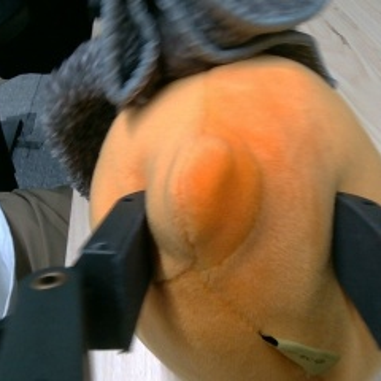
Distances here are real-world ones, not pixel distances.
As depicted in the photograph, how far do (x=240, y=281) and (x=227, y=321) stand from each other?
0.01 metres

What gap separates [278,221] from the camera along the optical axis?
8.0 cm

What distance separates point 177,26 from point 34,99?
5.350 ft

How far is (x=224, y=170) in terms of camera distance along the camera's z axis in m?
0.07

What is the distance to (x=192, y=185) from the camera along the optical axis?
7.4cm

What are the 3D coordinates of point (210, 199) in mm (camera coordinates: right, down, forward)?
(4, 2, 74)

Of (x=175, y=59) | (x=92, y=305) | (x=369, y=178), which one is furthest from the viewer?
(x=175, y=59)

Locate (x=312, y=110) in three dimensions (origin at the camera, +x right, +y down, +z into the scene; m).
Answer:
(0.032, -0.021, 0.089)

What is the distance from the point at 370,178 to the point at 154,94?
7.6cm

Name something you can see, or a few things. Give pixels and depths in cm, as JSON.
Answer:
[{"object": "toy", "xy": [270, 119], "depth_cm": 8.5}, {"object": "cloth", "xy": [191, 32], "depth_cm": 11.2}]

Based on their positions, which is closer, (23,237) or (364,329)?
(364,329)

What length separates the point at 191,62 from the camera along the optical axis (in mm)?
117

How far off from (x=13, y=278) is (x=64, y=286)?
266 mm

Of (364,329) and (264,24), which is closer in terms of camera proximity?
(364,329)

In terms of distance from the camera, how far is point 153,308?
90 millimetres

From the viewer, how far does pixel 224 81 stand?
0.11 metres

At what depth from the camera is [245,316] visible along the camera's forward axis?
0.08 m

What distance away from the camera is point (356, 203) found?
0.08 m
